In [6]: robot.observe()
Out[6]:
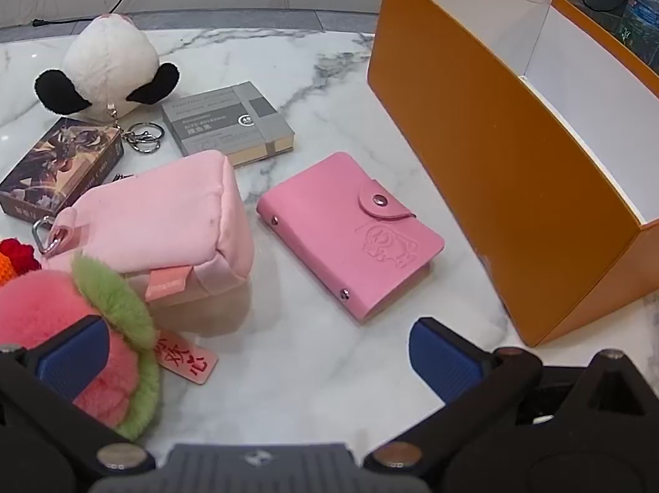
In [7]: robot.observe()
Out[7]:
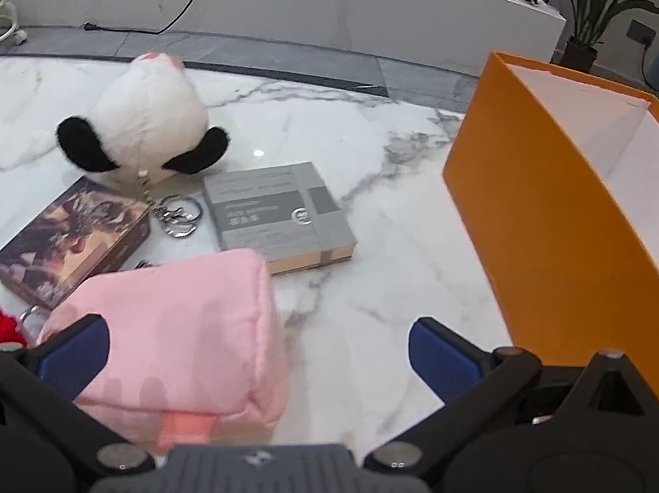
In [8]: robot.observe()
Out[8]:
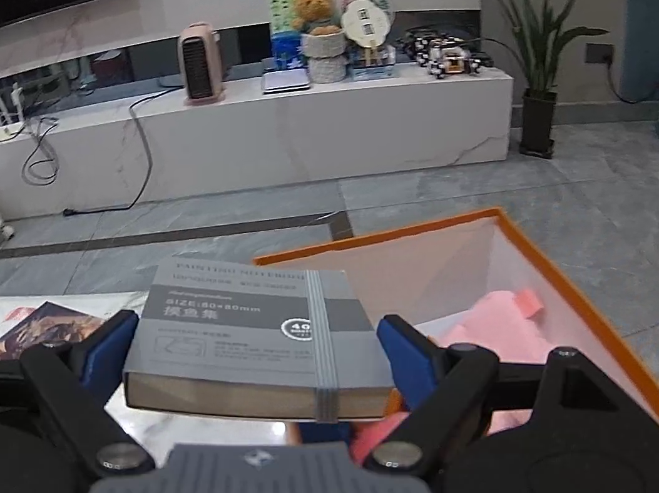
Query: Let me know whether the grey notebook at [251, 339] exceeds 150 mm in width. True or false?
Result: false
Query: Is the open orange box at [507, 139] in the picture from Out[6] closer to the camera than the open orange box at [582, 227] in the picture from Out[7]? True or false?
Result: false
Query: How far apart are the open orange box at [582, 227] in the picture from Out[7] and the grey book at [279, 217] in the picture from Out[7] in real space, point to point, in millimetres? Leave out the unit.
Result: 182
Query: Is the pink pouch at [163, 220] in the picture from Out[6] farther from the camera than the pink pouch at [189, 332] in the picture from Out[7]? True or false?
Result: true
